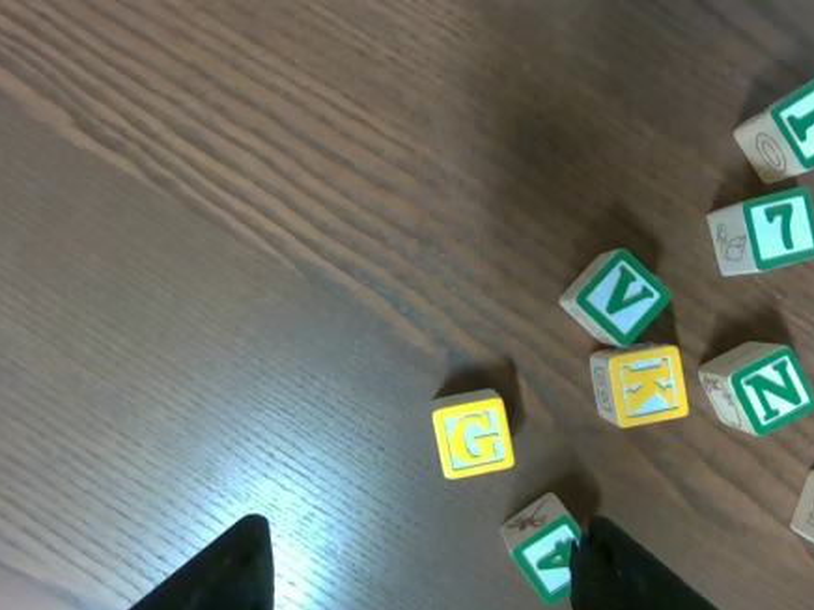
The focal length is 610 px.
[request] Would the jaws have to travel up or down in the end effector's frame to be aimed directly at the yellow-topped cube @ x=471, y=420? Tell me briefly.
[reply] You'd move down.
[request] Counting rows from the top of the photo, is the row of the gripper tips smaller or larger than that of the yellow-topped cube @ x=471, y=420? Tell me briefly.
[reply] The row number is larger for the gripper tips.
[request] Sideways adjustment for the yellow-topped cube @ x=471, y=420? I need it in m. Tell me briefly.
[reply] About 0.022 m right, I think.
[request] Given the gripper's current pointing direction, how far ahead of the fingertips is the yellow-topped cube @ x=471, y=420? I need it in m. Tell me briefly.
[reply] About 0.140 m along the axis.
